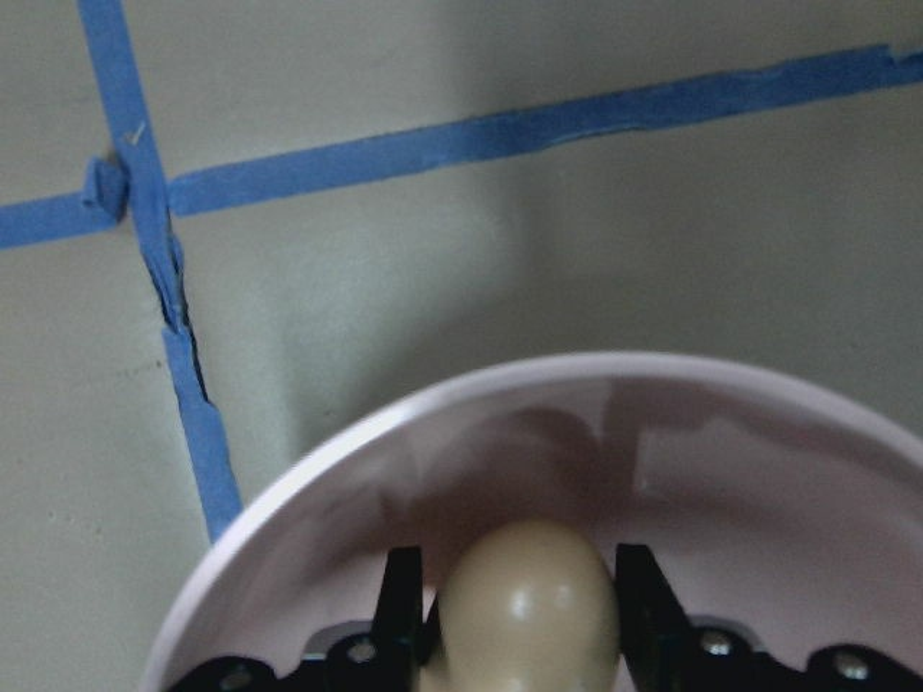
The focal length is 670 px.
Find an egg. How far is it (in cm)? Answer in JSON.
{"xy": [527, 599], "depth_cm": 12.8}
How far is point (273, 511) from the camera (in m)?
0.167
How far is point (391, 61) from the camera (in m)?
0.153
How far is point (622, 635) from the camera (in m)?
0.128
